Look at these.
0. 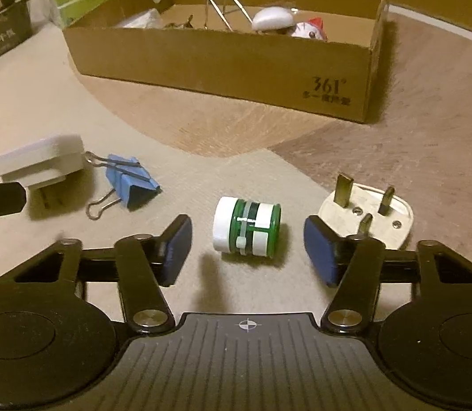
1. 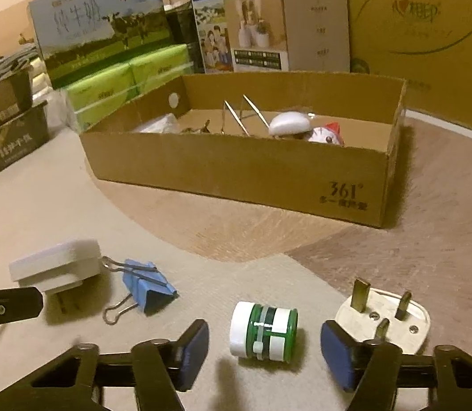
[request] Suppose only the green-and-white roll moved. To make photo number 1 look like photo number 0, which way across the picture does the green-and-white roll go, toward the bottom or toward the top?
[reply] toward the top
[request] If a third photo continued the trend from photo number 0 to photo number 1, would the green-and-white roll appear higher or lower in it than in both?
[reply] lower
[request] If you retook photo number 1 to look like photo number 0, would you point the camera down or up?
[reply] down
